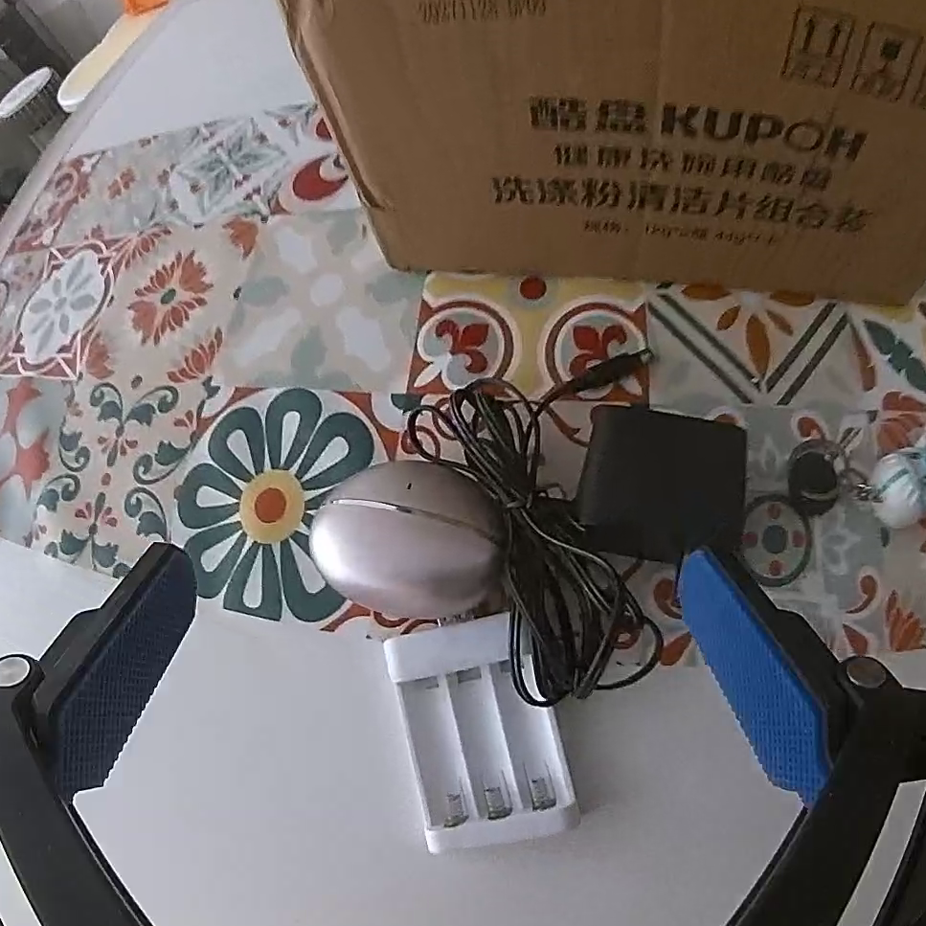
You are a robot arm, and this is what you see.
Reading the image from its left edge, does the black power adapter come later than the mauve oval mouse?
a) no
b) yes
b
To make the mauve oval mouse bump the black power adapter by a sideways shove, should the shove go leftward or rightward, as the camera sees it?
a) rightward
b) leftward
a
